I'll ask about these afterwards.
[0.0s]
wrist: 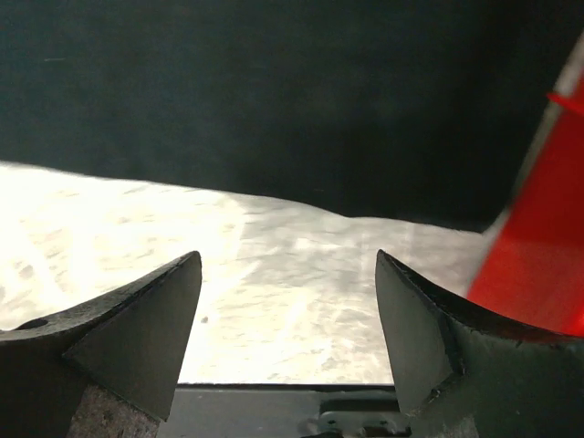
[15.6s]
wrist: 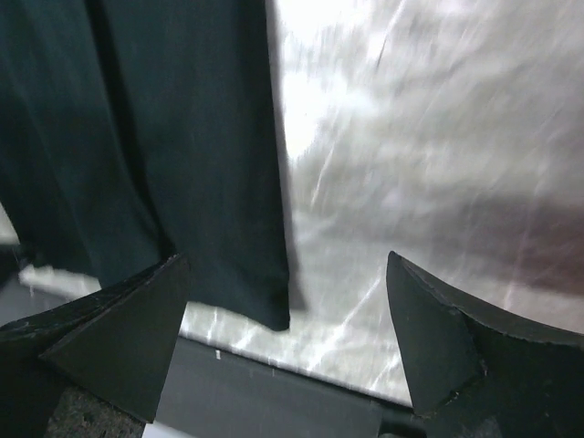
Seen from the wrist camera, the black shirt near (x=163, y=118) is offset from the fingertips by 66 millimetres left.
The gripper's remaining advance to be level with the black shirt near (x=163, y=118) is 77 millimetres.
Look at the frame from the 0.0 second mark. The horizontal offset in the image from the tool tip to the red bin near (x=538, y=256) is 106 millimetres right.
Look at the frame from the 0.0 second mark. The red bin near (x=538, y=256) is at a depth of 150 millimetres.
